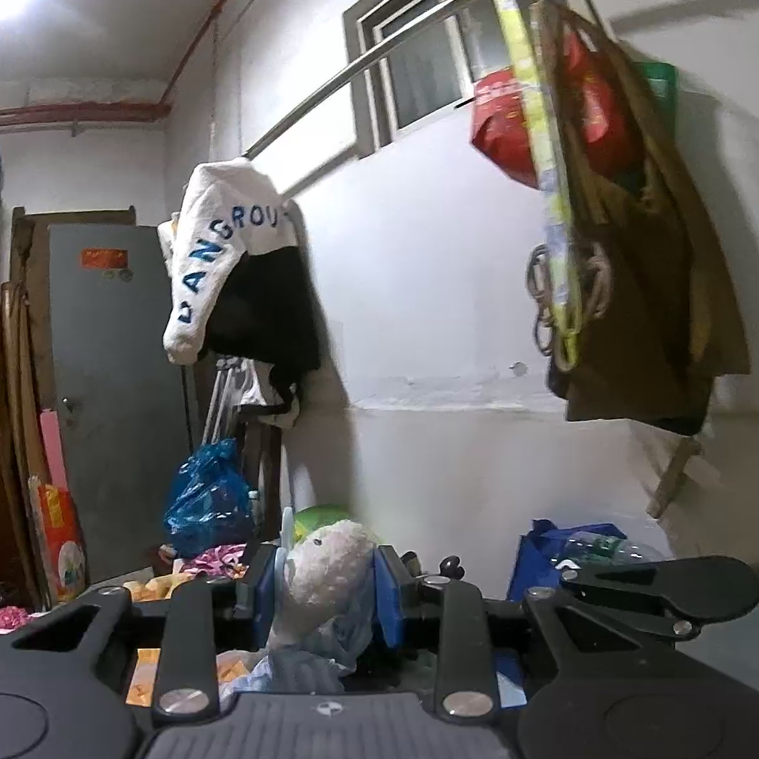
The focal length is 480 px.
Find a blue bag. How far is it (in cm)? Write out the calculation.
Position in the image: (208, 511)
Edge pixels: (165, 511), (248, 486)
Apparent size = √((248 - 165)² + (511 - 486)²) = 87 px
Actual size ≈ 30.0 cm
Depth = focal length · actual size / apparent size = 480 · 30.0 / 87 = 165.5 cm
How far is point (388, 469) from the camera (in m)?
1.242
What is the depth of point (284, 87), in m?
1.357
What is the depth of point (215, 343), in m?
1.233
